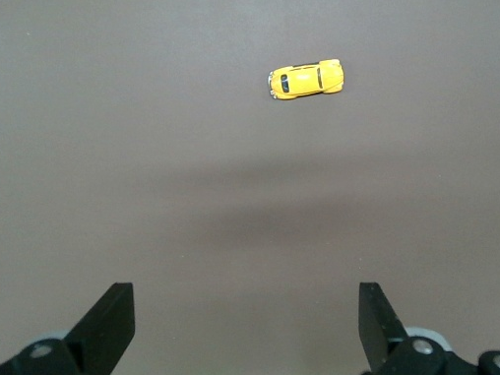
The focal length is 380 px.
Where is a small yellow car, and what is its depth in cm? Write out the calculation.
Position in the image: (302, 80)
Opposite edges: (268, 86), (342, 74)
Apparent size = √((342 − 268)² + (86 − 74)²) = 75 px
Physical size ≈ 10.9 cm
Distance from the camera = focal length × physical size / apparent size = 380 × 10.9 / 75 = 55.2 cm
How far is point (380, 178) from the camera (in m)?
0.600
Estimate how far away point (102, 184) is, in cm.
59.8
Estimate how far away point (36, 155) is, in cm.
58.9
